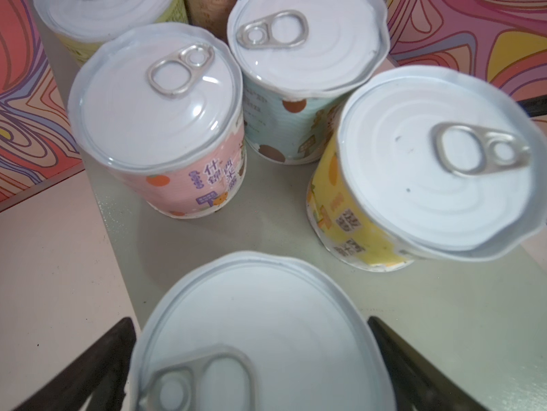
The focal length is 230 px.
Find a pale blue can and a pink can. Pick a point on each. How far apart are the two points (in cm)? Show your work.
Pale blue can: at (301, 117), depth: about 10.8 cm
Pink can: at (161, 117), depth: about 9.7 cm
Difference in the image plane: about 6.2 cm
Depth difference = 10.8 - 9.7 = 1.1 cm
Distance = sqrt(difference in the image plane^2 + depth difference^2) = sqrt(6.2^2 + 1.1^2) = 6.3 cm
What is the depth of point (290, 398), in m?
0.064
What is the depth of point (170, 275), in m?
0.136
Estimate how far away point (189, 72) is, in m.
0.104
